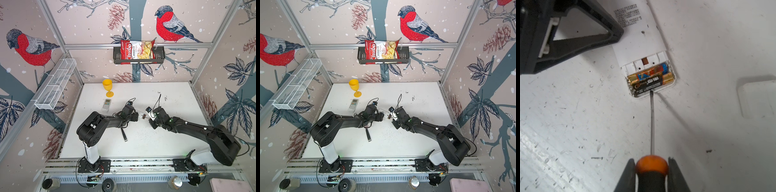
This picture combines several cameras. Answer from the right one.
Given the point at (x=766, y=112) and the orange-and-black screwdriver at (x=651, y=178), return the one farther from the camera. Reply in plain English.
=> the point at (x=766, y=112)
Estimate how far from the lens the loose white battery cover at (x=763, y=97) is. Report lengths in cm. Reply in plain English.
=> The depth is 17.0cm.
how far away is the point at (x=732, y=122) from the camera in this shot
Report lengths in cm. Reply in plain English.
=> It's 16.5cm away.
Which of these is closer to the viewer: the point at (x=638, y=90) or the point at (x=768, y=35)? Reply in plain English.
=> The point at (x=638, y=90) is nearer.
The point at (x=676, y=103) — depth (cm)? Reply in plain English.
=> The depth is 16.2cm.
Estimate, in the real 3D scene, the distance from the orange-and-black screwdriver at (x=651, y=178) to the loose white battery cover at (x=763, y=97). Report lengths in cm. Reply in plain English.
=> Best guess: 16.2cm.
